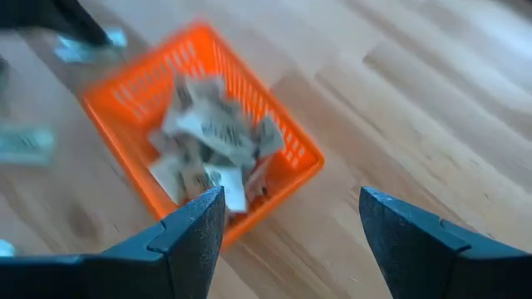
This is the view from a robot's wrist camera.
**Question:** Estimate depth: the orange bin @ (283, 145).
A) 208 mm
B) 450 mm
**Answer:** A

